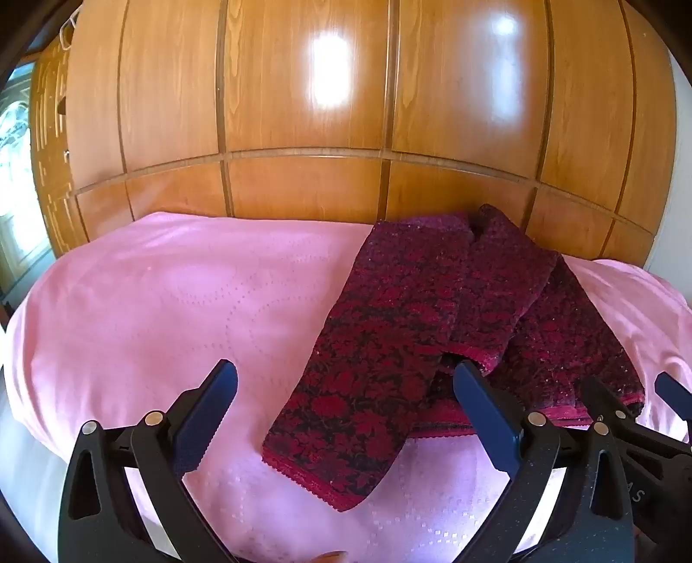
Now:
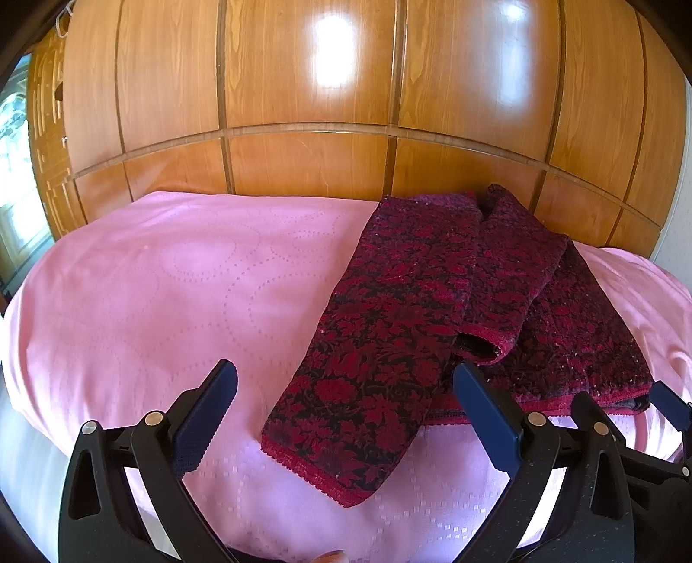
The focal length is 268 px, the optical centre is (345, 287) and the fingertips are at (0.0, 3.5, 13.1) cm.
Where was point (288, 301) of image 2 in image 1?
[286, 323]
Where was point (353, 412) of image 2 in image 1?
[345, 425]
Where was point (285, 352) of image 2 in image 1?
[284, 371]
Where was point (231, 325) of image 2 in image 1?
[233, 346]
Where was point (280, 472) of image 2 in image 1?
[281, 480]
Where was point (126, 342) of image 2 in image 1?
[133, 361]
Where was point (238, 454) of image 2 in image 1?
[241, 465]
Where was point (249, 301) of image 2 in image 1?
[250, 323]
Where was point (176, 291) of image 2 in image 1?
[179, 312]
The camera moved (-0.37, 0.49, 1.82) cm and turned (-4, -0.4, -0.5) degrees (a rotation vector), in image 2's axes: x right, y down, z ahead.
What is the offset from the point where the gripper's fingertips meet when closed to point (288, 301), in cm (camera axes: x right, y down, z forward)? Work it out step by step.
Same point in image 1: (286, 323)
Lens distortion: small
Without the rotation = (286, 323) rotated by (4, 0.4, 0.5) degrees = (288, 304)
Parallax in y = 304 − 301 = 3 px, too small to triangulate
Depth ≈ 27.6 cm
Right of the camera = (x − centre x) × depth / focal length = (288 − 345) × 27.6 / 268 = -5.9 cm
Down from the camera = (y − centre y) × depth / focal length = (301 − 287) × 27.6 / 268 = 1.4 cm
Offset = (right, down, depth) − fingertips = (-5.9, 1.4, 27.6) − (0.0, 3.5, 13.1) = (-5.9, -2.1, 14.5) cm
Is that point where the fingertips would close? no
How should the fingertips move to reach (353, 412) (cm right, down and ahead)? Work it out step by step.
Same point in image 1: (345, 425)
Lens distortion: too large to triangulate
Depth ≈ 12.8 cm
Right of the camera ≈ 0.4 cm
Down from the camera ≈ 6.4 cm
Offset = (right, down, depth) − fingertips = (0.4, 6.4, 12.8) − (0.0, 3.5, 13.1) = (0.4, 2.9, -0.3) cm
Is that point where the fingertips would close? no
